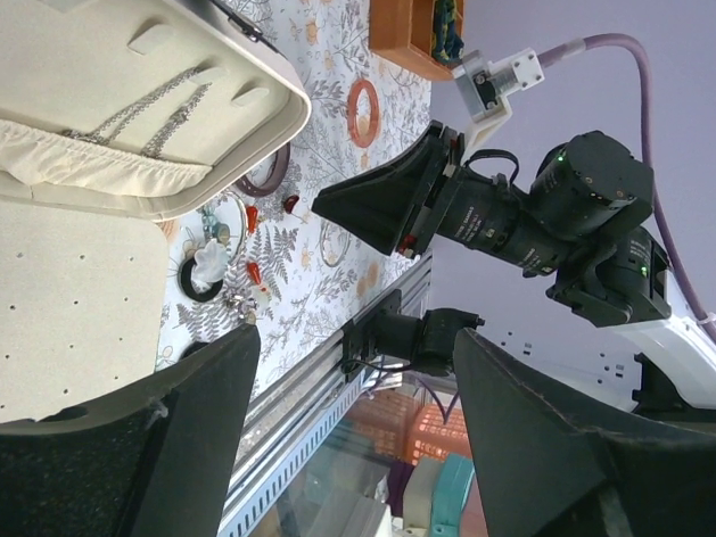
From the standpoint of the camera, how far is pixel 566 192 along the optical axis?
0.980 ft

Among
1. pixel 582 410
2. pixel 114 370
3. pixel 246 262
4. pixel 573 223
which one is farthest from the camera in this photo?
pixel 246 262

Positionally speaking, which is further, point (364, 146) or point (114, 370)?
point (364, 146)

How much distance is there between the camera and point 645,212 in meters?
0.301

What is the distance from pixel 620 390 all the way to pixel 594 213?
0.979 feet

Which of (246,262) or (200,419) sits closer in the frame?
(200,419)

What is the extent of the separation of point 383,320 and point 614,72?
53.9 cm

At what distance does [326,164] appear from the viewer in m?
0.459

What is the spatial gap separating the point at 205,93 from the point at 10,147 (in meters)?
0.071

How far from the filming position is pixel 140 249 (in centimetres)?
22.3

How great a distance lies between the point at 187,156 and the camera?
0.696 ft

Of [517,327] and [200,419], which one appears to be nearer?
[200,419]

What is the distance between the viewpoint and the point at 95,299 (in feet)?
0.673

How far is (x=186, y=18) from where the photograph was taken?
5.47 inches

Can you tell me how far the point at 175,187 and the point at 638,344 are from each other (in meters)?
0.410

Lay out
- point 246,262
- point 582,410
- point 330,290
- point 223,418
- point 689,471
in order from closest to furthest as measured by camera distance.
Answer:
point 689,471
point 582,410
point 223,418
point 246,262
point 330,290

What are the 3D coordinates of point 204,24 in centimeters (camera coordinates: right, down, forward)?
(-4.6, -7.3, 13.3)

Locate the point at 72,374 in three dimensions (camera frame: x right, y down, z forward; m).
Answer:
(-0.131, 0.049, 0.201)

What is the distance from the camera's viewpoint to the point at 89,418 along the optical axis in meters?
0.067

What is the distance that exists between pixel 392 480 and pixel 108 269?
2.528ft

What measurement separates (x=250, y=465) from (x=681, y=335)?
0.401 m

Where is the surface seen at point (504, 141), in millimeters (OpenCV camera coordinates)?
(261, -226, 785)

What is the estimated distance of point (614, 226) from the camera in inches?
12.41
